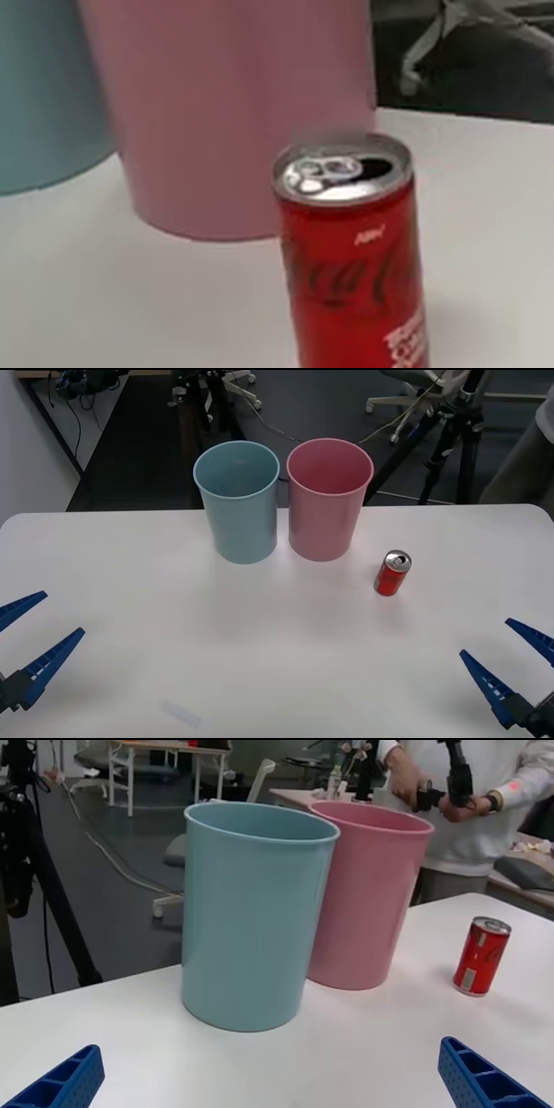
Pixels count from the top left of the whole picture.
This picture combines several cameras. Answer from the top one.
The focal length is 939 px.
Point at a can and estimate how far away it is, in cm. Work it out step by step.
Position in the image: (350, 273)
Opposite edges: (289, 286), (421, 271)
Size in the image = √((421 − 289)² + (286 − 271)²) = 133 px
Real size ≈ 4.9 cm
Depth = focal length × real size / size in the image = 939 × 4.9 / 133 = 34.6 cm
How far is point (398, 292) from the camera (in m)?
0.341
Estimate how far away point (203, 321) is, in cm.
44.0
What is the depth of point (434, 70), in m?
2.682
